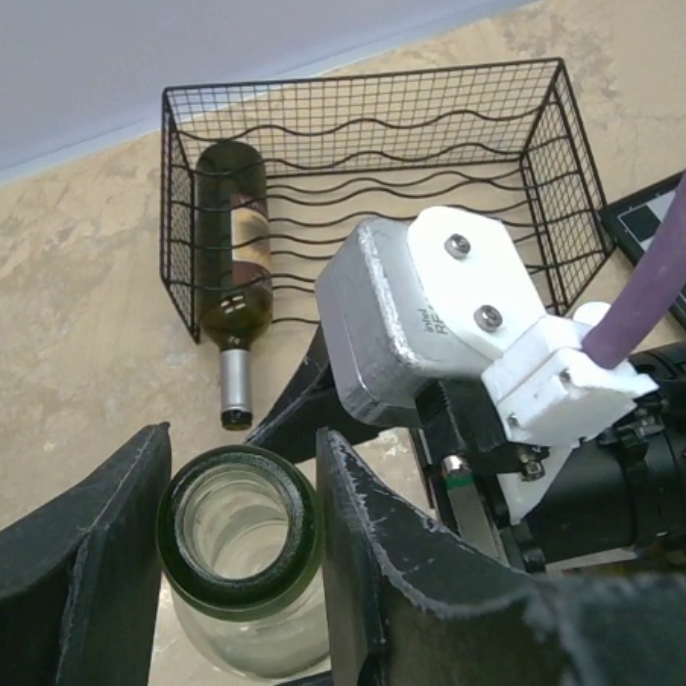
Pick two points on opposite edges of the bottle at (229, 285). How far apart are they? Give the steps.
True size ≈ 6.9 cm
Edges: (196, 287), (271, 284)
Size in the image = √((271 − 196)² + (287 − 284)²) = 75 px
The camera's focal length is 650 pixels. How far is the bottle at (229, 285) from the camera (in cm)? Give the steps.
Distance from the camera = focal length × true size ÷ size in the image = 650 × 6.9 ÷ 75 = 59.8 cm
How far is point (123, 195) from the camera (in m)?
0.736
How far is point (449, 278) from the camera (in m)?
0.137
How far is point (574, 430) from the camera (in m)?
0.129
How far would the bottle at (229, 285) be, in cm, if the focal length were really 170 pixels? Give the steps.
Distance from the camera = focal length × true size ÷ size in the image = 170 × 6.9 ÷ 75 = 15.6 cm
